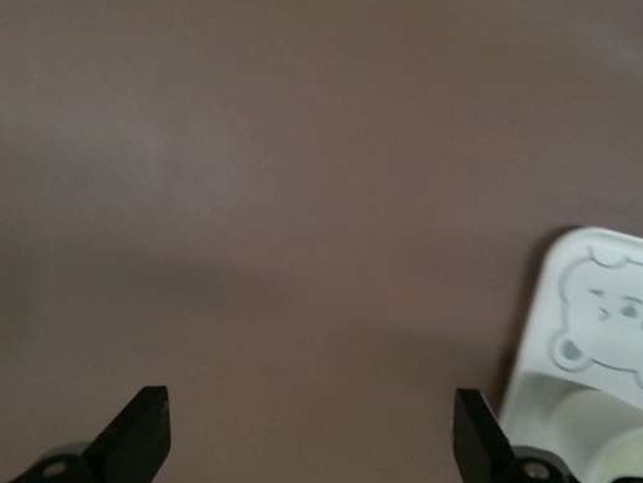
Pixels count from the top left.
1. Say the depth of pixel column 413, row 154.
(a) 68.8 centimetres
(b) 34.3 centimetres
(b) 34.3 centimetres
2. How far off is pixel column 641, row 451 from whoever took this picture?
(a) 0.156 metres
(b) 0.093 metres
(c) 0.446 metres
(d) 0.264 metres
(d) 0.264 metres
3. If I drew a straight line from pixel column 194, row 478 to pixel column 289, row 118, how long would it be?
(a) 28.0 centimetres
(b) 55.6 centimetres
(a) 28.0 centimetres
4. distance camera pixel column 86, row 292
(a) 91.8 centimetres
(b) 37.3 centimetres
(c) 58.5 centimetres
(b) 37.3 centimetres
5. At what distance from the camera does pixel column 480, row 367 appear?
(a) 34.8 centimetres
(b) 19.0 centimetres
(a) 34.8 centimetres
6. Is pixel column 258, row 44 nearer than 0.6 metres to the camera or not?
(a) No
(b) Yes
(b) Yes
